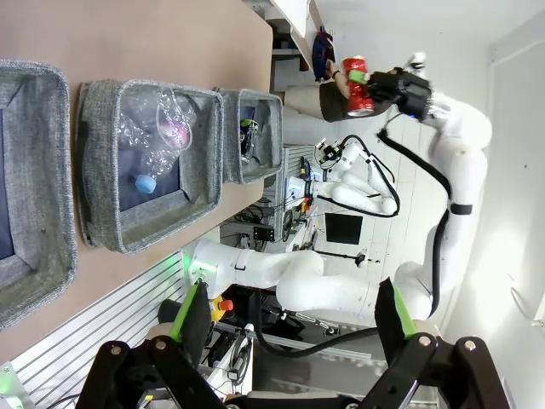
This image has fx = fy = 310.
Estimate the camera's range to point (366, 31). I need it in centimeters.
315.5

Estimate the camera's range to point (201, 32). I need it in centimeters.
56.0

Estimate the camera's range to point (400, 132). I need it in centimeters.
325.5

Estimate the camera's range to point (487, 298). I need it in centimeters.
241.1

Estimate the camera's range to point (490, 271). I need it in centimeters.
247.6

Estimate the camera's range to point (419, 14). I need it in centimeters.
258.4

